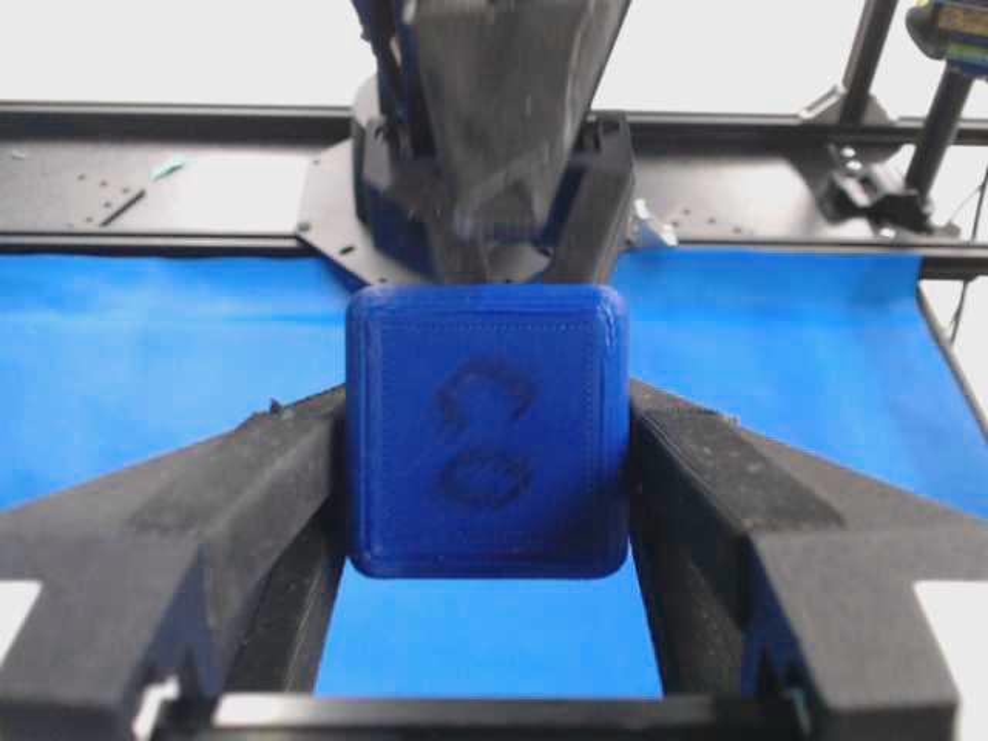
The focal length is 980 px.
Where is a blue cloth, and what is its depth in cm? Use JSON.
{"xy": [139, 371], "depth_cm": 58.7}
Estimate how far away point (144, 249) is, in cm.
64.7
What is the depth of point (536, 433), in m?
0.143
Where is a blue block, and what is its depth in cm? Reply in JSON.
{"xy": [487, 426], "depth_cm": 14.3}
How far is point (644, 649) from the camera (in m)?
0.471
